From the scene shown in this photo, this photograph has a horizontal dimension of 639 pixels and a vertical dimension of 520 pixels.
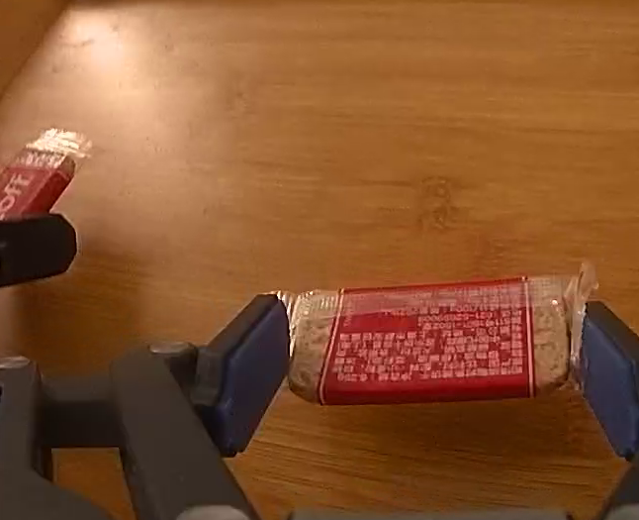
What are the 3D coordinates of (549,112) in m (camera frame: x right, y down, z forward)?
(0.074, -0.047, 0.229)

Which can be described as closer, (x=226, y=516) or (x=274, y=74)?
(x=226, y=516)

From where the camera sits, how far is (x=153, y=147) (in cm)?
27.2

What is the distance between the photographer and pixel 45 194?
0.227 metres

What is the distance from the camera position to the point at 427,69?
0.253 metres

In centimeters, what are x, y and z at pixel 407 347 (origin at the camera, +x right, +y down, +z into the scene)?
(1.7, 1.7, 14.6)

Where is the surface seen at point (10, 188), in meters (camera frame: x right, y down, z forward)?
(-0.102, -0.020, 0.228)

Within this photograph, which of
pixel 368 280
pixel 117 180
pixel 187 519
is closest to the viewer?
pixel 187 519

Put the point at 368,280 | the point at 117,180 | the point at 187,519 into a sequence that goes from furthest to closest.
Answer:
the point at 117,180
the point at 368,280
the point at 187,519

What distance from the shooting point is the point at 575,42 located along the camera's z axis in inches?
9.54

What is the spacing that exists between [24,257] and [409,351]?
4.37 inches

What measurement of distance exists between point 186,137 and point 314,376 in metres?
0.148

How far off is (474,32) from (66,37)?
0.647 feet

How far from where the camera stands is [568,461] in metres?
0.167

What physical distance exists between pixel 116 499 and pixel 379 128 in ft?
0.476

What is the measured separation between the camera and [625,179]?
0.207m

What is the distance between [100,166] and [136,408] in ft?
0.675

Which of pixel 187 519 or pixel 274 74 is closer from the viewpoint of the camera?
pixel 187 519

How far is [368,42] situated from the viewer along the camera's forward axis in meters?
0.269

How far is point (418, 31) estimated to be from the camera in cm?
26.6

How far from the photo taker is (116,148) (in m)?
0.277

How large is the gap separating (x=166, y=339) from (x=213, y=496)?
0.522 ft
